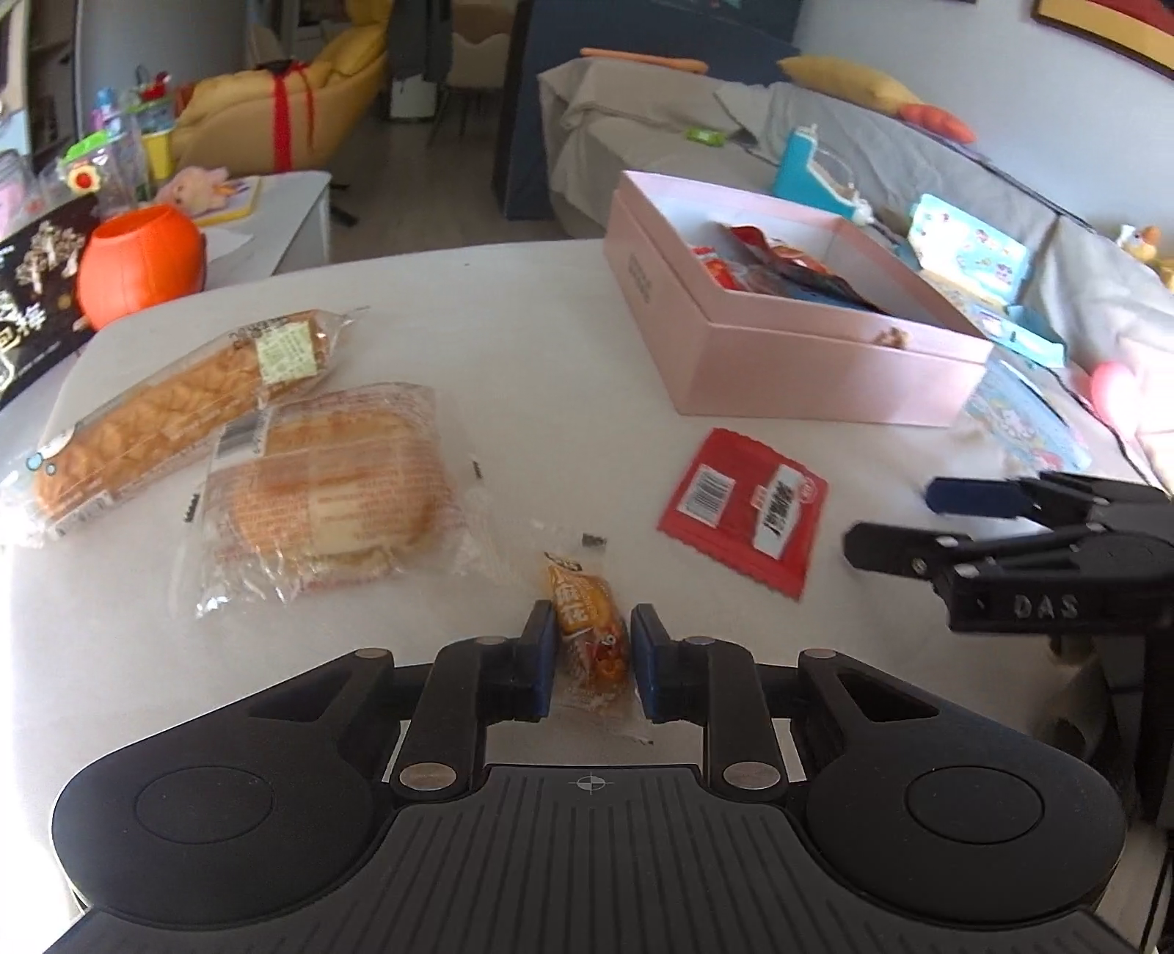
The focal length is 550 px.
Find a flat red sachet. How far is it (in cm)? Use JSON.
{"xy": [742, 507], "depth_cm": 21.4}
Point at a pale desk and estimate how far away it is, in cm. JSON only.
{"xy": [558, 353], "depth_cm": 27.8}
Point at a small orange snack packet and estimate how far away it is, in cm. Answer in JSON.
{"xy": [588, 632], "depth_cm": 13.8}
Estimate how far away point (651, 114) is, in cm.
134.5
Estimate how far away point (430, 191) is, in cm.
192.6
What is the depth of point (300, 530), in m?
0.146
